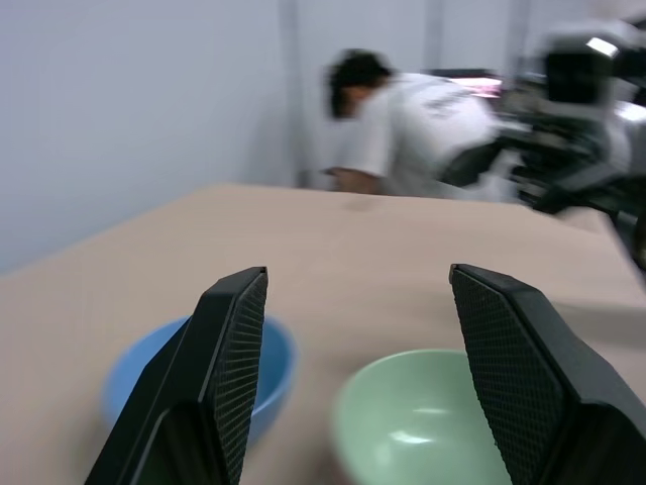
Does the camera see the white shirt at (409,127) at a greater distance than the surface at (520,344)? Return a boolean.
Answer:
True
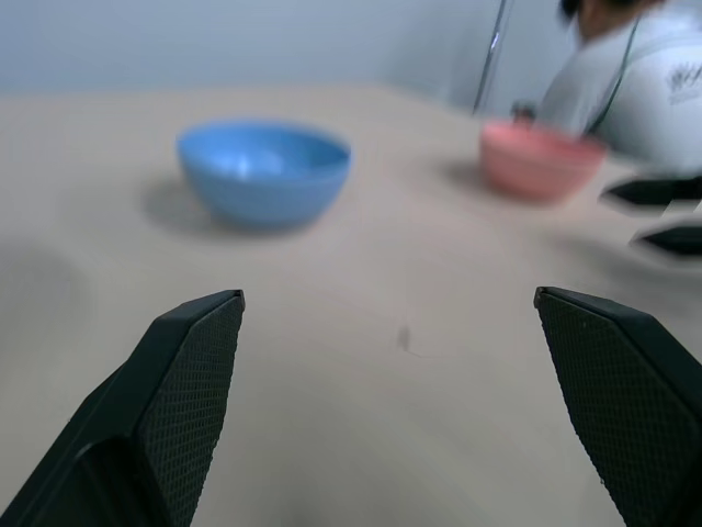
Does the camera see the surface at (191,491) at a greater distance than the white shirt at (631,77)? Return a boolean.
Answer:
False
